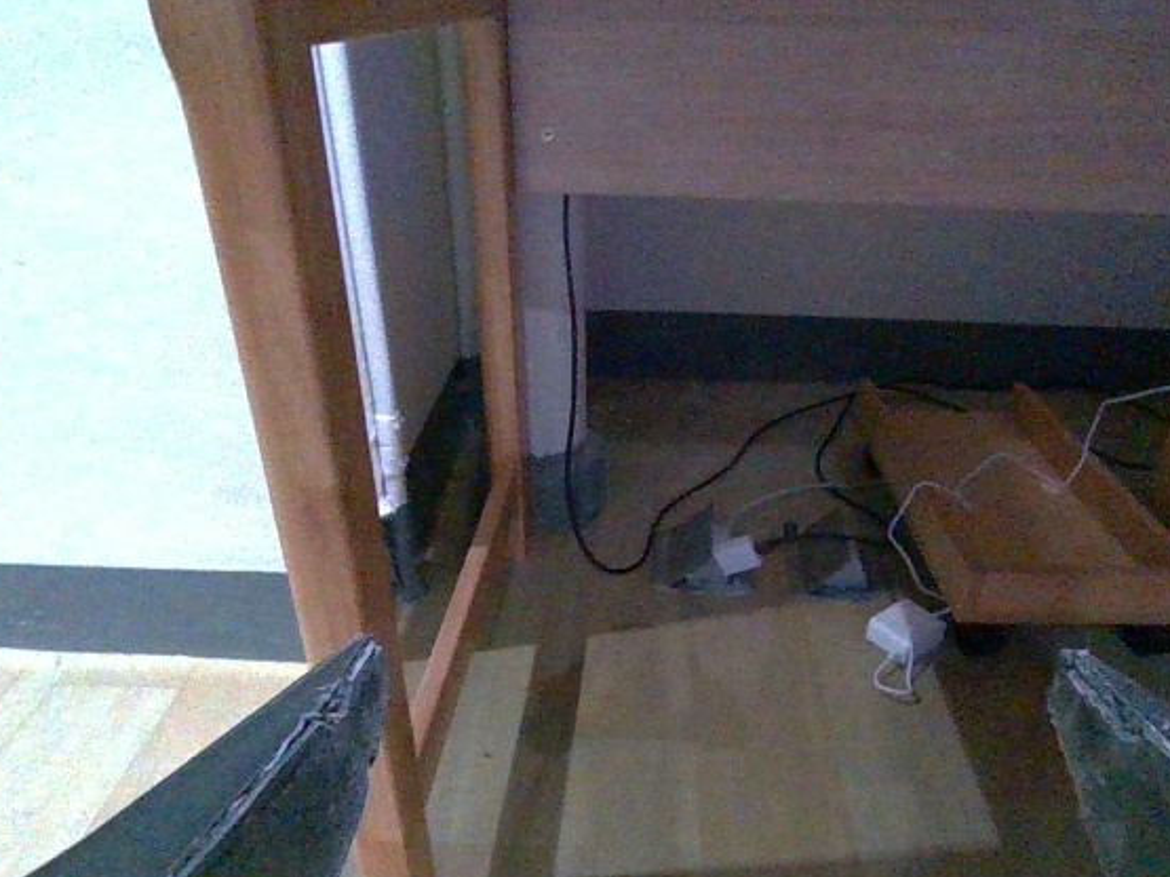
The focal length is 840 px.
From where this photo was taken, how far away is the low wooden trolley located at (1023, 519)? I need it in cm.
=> ~91.6 cm
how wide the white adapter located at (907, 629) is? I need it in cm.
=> ~6.2 cm
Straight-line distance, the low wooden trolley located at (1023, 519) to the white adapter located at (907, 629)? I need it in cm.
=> ~18.4 cm
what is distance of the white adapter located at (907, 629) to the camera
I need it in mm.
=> ~876 mm
